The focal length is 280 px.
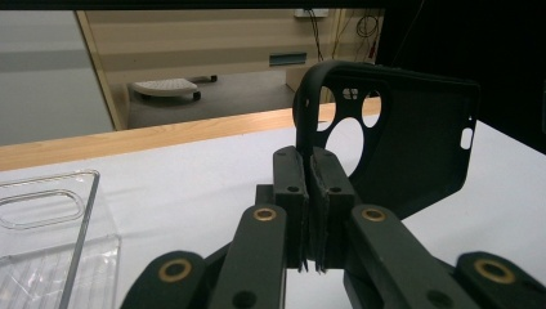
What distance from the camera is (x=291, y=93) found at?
6.708 ft

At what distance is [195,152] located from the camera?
1.200 ft

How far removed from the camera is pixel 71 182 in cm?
21.6

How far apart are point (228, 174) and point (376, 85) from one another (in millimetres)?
241

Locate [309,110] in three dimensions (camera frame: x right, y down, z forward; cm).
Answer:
(1.2, -1.5, 9.7)

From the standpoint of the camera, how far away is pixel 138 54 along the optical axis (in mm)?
1242

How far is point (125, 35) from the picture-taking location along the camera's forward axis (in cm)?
118.3

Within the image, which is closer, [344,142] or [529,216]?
[529,216]

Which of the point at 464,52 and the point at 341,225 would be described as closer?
the point at 341,225

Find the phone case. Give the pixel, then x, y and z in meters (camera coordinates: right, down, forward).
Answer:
(412,148), at (0.080, -0.003, 0.161)

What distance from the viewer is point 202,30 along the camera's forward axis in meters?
1.275

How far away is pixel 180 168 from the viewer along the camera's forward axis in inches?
13.33

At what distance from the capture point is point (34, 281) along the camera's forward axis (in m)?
0.212

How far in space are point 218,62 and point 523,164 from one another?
1.275 metres

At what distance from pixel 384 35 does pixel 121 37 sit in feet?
3.836

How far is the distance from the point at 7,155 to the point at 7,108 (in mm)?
1084

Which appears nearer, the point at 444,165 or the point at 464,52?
the point at 444,165

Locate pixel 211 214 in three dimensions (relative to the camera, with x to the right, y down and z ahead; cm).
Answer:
(-6.3, 6.1, 28.2)

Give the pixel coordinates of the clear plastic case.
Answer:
(45, 232)
